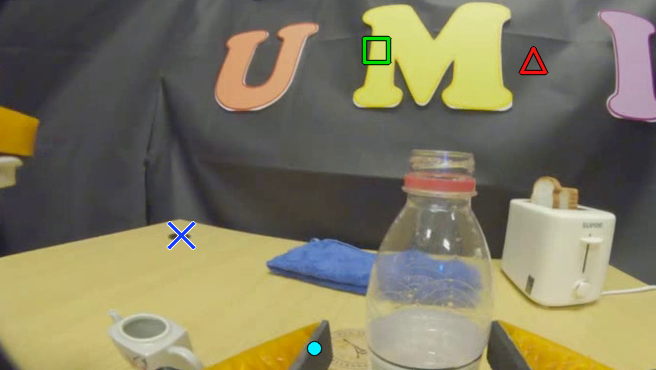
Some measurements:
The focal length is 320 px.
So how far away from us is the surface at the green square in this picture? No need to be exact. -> 70cm
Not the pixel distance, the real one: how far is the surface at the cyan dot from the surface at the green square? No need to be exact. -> 74cm
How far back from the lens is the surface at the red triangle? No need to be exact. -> 51cm
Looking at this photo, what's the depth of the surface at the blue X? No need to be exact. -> 76cm
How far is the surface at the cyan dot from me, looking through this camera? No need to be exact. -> 12cm
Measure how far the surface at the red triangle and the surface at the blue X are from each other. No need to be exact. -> 95cm
